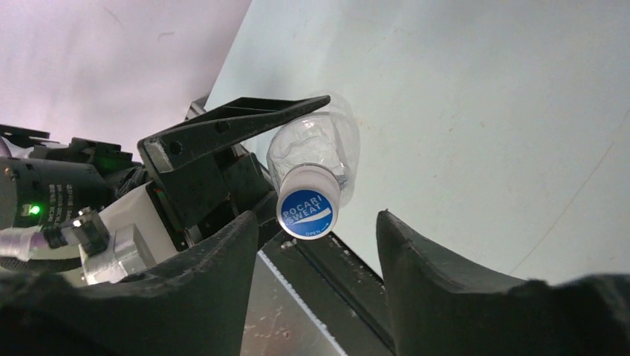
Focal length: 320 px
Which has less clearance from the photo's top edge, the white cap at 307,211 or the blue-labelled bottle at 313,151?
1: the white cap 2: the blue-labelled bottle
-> 2
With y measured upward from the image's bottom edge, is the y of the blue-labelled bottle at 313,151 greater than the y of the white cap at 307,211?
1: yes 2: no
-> 1
